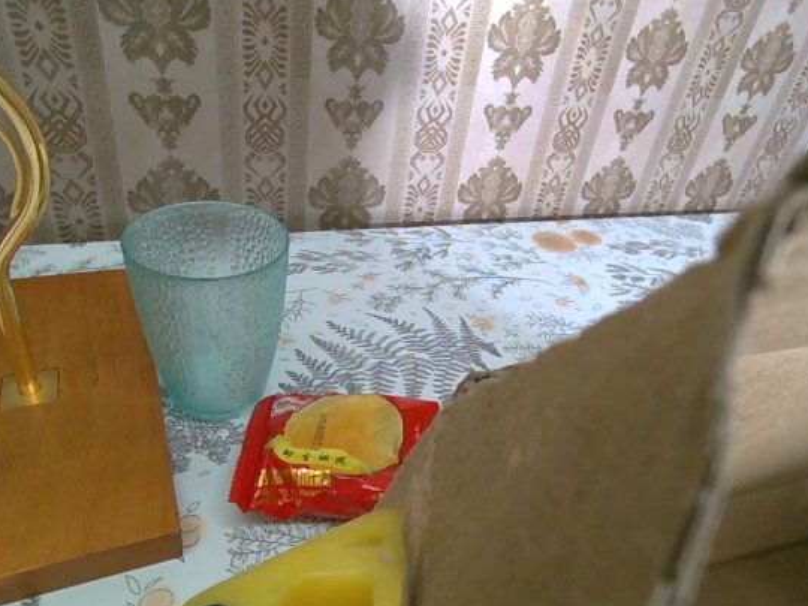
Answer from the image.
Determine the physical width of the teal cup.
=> Roughly 6.5 centimeters.
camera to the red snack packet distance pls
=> About 26.8 centimeters from the camera.
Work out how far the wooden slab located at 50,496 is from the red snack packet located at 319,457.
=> About 11.4 centimeters apart.
